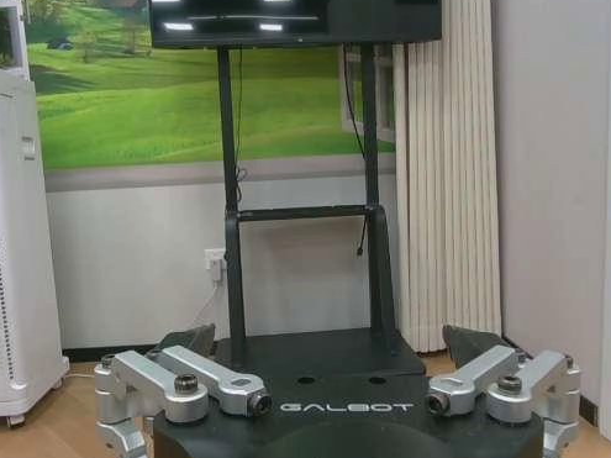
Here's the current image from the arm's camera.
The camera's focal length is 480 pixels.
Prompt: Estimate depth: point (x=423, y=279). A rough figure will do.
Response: 6 feet

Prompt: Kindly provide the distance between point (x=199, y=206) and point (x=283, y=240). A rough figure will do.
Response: 1 foot

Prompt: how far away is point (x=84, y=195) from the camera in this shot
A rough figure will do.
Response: 6 feet

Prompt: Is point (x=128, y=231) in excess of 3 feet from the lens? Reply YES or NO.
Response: YES

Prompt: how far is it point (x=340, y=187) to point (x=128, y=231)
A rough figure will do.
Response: 3 feet

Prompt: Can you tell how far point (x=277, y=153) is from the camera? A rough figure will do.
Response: 6 feet

